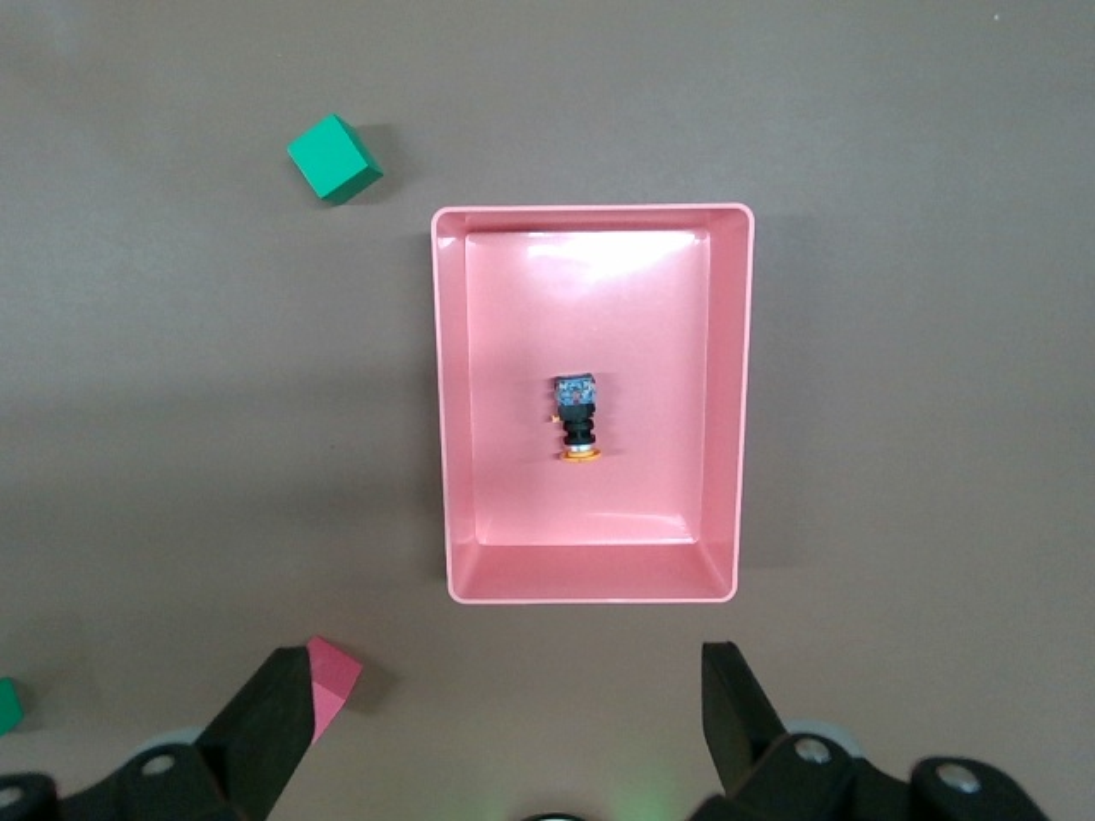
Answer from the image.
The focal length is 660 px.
If the robot turned its wrist camera as little as possible so that the green cube at (x=332, y=158) ended up dead centre, would it turn left or right?
=> left
Which side should I shove the green cube at (x=332, y=158) from, right or left, so it slides out of the frame across the closer side edge?
=> right
